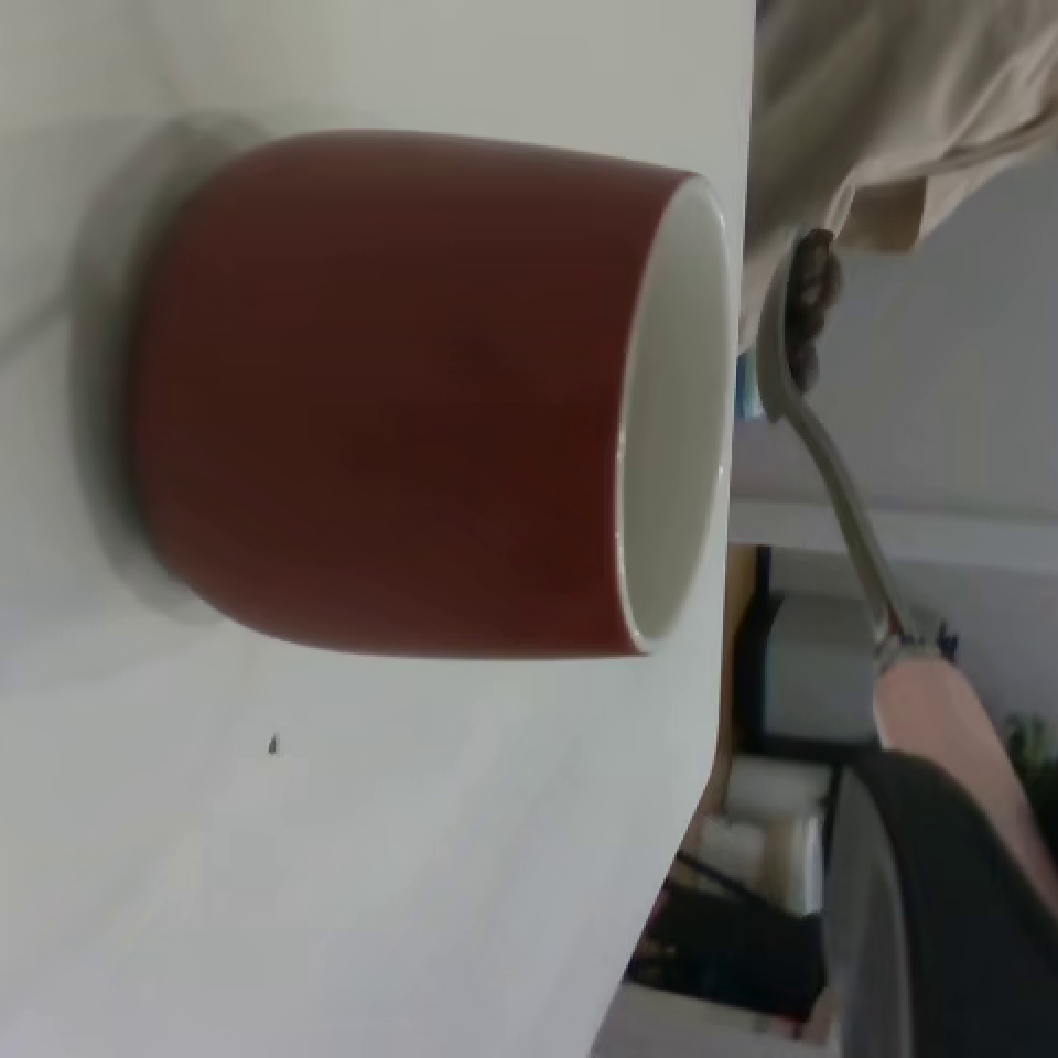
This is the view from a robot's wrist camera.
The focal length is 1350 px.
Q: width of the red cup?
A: 11.4 centimetres.
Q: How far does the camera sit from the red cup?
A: 19.6 centimetres.
